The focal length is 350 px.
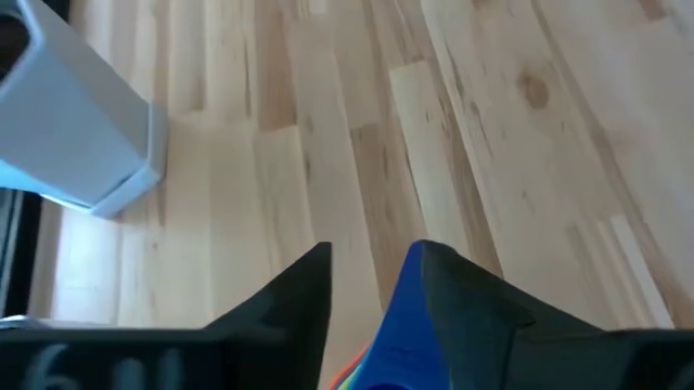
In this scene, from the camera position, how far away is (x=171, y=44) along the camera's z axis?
1.262ft

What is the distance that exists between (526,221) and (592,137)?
0.08m

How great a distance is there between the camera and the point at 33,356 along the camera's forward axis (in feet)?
0.12

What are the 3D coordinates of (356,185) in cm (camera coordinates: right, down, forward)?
(0.6, -1.0, 28.8)

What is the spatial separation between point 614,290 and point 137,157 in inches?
14.85

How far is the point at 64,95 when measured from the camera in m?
0.23

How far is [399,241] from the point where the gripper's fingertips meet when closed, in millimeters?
160

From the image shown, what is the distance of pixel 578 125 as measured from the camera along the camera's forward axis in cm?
26.4

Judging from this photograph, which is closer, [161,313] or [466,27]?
[161,313]

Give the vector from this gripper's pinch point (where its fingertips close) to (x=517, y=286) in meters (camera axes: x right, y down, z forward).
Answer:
(0.106, 0.042, 0.130)

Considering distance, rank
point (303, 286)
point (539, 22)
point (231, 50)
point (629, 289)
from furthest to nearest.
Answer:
point (231, 50)
point (539, 22)
point (629, 289)
point (303, 286)

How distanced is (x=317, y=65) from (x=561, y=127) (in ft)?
0.71

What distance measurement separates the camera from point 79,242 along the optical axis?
0.33 m

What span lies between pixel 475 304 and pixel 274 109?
11.56 inches

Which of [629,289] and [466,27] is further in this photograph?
[466,27]

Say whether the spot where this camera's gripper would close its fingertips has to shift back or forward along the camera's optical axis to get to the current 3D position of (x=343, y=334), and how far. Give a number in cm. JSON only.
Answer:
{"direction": "forward", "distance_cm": 14.5}

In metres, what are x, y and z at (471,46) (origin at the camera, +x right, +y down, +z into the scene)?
(0.106, -0.133, 0.304)

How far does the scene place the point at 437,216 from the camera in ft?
0.87

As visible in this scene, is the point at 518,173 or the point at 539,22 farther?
the point at 539,22

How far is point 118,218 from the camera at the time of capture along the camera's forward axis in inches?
12.92

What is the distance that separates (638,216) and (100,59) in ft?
1.39

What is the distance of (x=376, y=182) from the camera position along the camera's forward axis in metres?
0.28

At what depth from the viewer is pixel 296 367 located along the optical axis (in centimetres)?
6.1

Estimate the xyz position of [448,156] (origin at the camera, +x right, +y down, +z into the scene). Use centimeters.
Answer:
(7.9, -3.3, 27.9)

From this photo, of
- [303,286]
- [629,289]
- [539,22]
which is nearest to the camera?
[303,286]

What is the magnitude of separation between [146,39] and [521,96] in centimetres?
39.9

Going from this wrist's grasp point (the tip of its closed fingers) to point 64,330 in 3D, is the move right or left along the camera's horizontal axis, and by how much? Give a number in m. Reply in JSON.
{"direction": "left", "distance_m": 0.039}
